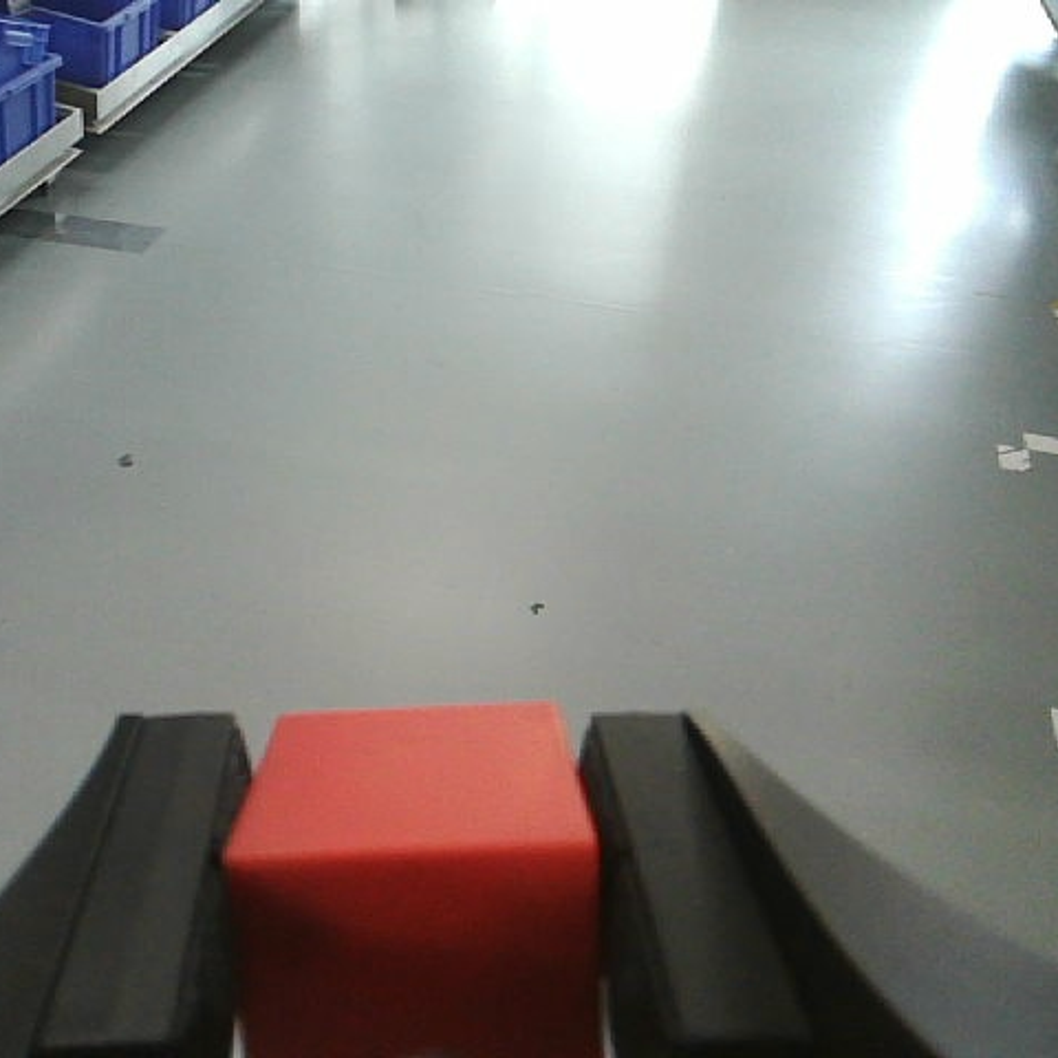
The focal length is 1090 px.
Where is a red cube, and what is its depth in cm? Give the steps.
Pixel: (415, 847)
Opposite edges: (230, 884), (598, 880)
Size in pixels = sqrt((598 - 230)^2 + (884 - 880)^2) = 368 px
Real size: about 3.4 cm
Distance from the camera = focal length * real size / size in pixels = 1090 * 3.4 / 368 = 10.1 cm
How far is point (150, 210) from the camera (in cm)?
261.4
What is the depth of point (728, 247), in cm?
245.5
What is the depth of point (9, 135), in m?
2.25
